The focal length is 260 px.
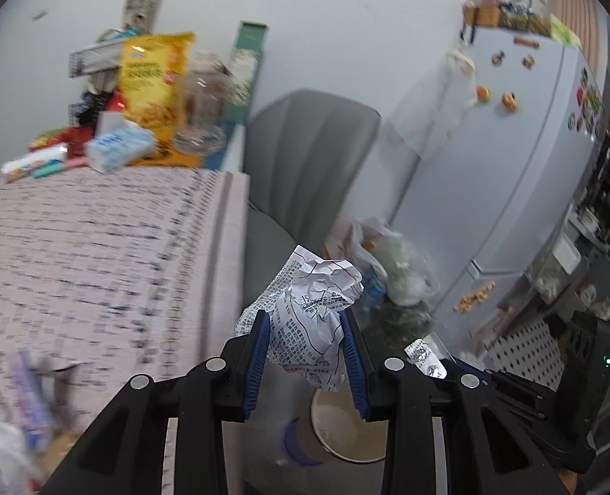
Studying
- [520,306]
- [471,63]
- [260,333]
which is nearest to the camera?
[260,333]

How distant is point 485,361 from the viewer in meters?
1.112

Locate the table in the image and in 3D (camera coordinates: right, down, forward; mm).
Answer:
(93, 242), at (-269, -8, 247)

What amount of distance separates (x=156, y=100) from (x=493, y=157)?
3.231 feet

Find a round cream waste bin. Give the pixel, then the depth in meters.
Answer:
(351,433), 0.602 meters

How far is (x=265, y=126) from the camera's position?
0.800m

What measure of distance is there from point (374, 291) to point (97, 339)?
0.892m

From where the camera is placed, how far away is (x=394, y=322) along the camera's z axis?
866 millimetres

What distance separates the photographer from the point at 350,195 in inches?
43.65

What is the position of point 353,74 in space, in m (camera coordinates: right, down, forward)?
(0.177, -0.622, 0.767)

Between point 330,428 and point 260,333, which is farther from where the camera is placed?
point 330,428

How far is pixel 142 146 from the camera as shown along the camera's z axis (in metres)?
0.420

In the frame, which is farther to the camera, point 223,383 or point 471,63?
point 471,63

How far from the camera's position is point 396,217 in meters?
1.157

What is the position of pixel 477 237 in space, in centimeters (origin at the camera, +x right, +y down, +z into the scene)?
(57.3, -3.5, 72.4)

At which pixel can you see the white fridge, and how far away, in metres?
[513,172], 0.570 metres

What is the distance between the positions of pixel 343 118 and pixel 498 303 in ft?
3.660

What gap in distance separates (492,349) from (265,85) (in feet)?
5.902

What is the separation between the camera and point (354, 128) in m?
0.605

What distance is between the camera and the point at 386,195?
1134 millimetres
